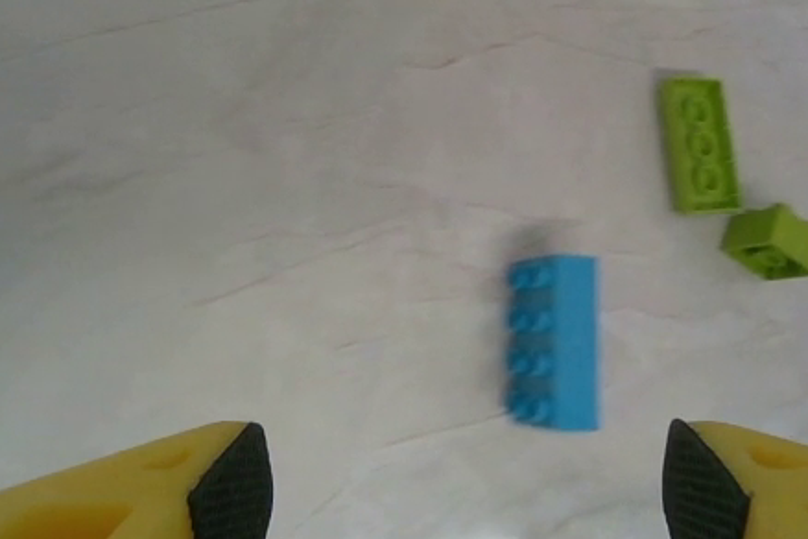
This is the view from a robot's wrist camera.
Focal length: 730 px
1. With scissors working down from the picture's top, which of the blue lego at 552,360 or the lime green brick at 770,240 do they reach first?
the lime green brick
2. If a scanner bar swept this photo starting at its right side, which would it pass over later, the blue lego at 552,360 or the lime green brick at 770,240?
the blue lego
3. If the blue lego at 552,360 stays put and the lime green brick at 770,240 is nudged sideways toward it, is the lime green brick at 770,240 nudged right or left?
left
